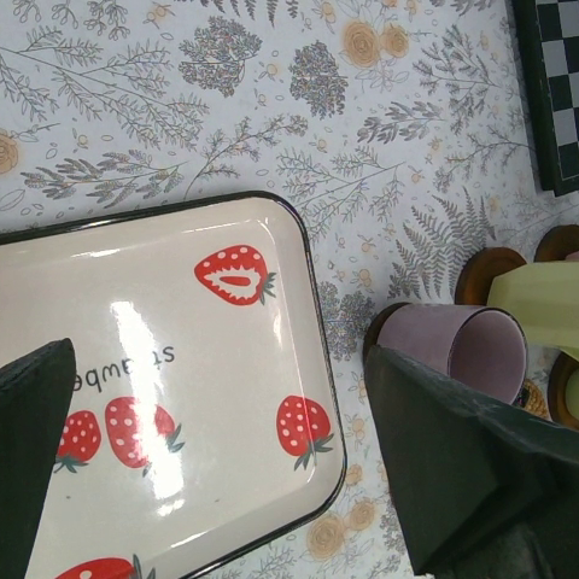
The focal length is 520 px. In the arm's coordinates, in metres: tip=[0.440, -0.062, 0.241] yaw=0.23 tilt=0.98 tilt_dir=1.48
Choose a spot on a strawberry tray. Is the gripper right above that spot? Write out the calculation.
Strawberry tray: at (221, 398)
Going straight down, the gripper lands at: (80, 331)
Error right in the picture ≈ 0.106 m
Error up in the picture ≈ -0.053 m
Picture right, in the arm's axes = (cos(yaw), sin(yaw)) = (cos(0.23), sin(0.23)) = (0.974, 0.228)
Picture up, in the arm's axes = (-sin(yaw), cos(yaw)) = (-0.228, 0.974)
Move = error right × picture right + error up × picture up = 0.106 × (0.974, 0.228) + (-0.053) × (-0.228, 0.974) = (0.115, -0.027) m
Target = tip + move = (0.440, -0.062) + (0.115, -0.027) = (0.555, -0.089) m
Length of the move = √(0.115² + (-0.027)²) = 0.118 m
Lined up (within 0.02 m)? 0.118 ≥ 0.02, so no
